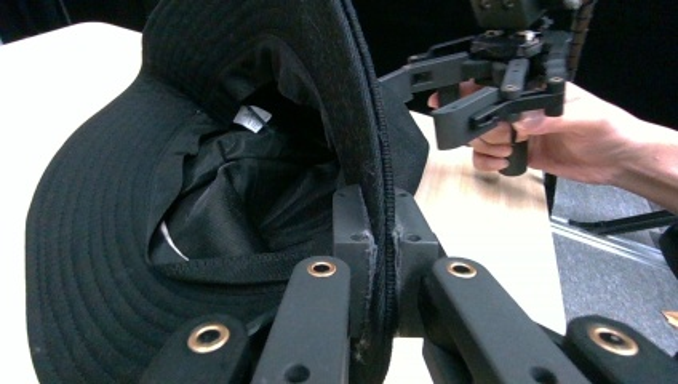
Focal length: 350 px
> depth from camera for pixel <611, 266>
112.5 cm.
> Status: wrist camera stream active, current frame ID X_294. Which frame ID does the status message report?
X_294
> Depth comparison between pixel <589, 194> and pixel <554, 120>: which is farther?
Pixel <589, 194>.
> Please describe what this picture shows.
A gripper in the foreground grasps the edge of a black fabric hat on a light table, while a person's hand holds another gripper device in the background.
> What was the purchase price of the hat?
The photo cannot show that.
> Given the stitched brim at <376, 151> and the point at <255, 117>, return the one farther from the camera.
The point at <255, 117>.
